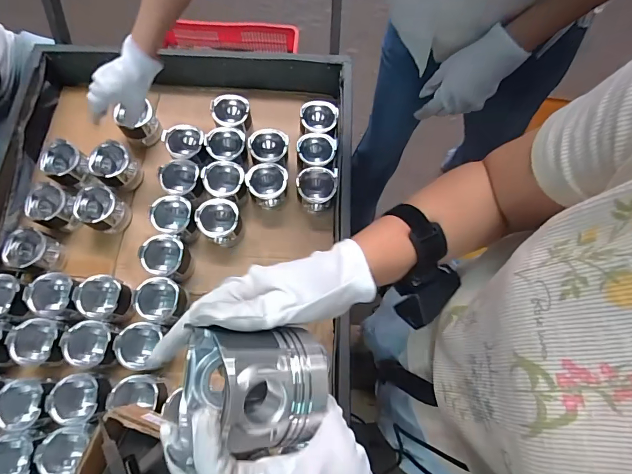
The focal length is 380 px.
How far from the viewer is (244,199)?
0.853 metres

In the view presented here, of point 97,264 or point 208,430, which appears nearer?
point 208,430

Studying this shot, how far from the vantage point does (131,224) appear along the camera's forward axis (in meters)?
0.832

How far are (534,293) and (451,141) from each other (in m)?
1.371

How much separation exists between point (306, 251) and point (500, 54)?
0.498m

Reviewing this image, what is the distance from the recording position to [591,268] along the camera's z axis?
22.2 cm

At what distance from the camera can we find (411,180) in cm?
164.6

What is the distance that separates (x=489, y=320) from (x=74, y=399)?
741mm

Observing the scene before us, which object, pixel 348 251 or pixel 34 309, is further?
pixel 34 309

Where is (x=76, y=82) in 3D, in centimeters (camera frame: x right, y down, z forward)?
(-59.8, -38.6, 94.8)

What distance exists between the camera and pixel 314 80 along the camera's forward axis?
99.7cm

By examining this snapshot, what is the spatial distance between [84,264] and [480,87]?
807mm

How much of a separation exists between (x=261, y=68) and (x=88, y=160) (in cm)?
45.3

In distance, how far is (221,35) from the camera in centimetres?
180.3

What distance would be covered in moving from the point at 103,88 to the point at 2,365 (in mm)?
541

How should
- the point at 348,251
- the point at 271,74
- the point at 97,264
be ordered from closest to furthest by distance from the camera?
the point at 348,251 → the point at 97,264 → the point at 271,74

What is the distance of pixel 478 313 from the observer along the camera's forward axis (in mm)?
324

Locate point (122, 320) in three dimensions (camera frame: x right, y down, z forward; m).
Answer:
(-0.381, 0.165, 0.748)

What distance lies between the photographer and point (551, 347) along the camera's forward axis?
240mm

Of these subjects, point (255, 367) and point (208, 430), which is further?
point (255, 367)

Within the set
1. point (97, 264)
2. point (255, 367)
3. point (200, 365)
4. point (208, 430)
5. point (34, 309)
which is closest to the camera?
point (208, 430)

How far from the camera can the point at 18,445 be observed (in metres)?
0.633

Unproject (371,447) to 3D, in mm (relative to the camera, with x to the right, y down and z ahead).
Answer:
(118, 449, 808)
